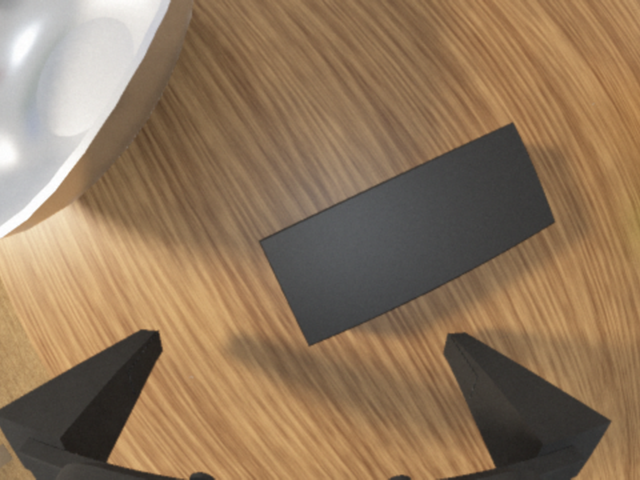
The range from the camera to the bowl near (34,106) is 130 millimeters.
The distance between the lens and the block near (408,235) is 104 millimeters.
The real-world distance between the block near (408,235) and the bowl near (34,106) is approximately 190 millimeters.
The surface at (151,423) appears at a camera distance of 137 millimeters.
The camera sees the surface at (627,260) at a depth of 125 millimeters.
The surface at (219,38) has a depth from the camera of 129 millimeters.
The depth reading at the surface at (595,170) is 125 millimeters.
